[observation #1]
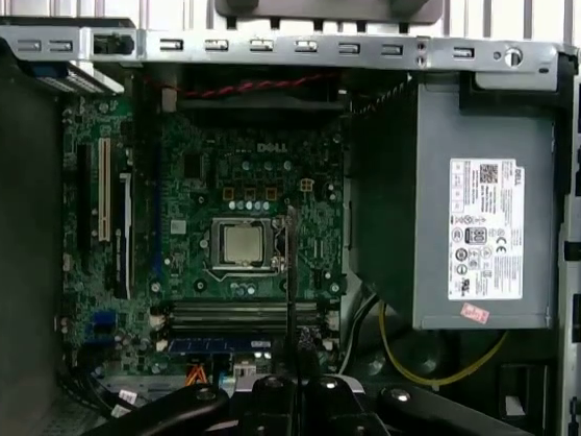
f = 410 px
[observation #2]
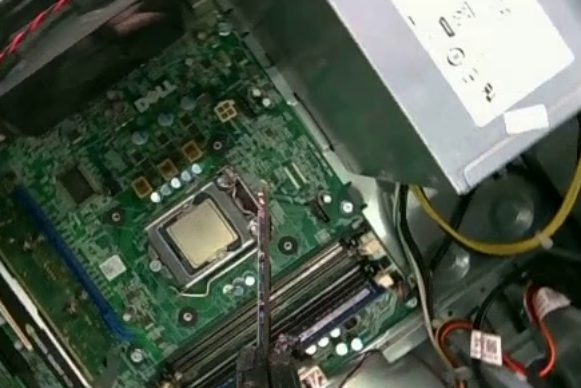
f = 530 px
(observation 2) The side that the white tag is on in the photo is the right.
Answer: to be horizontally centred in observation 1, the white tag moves right.
